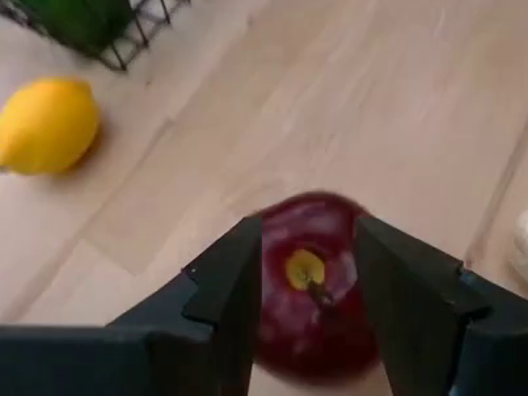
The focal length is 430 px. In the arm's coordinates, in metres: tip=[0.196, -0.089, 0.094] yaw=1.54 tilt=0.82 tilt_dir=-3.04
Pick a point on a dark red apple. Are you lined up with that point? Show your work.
Dark red apple: pixel (311, 281)
Going straight down, the gripper lands at: (312, 268)
Error right in the picture ~ -0.001 m
Error up in the picture ~ -0.004 m
Picture right, in the arm's axes = (cos(yaw), sin(yaw)) = (cos(1.54), sin(1.54)) = (0.031, 1.000)
Picture up, in the arm's axes = (-sin(yaw), cos(yaw)) = (-1.000, 0.031)
Move = error right * picture right + error up * picture up = -0.001 * (0.031, 1.000) + (-0.004) * (-1.000, 0.031) = (0.004, -0.001) m
New position = tip + move = (0.196, -0.089) + (0.004, -0.001) = (0.200, -0.090) m
Length of the move = sqrt(0.004**2 + (-0.001)**2) = 0.004 m
Lined up (within 0.02 m)? 0.004 < 0.02, so yes
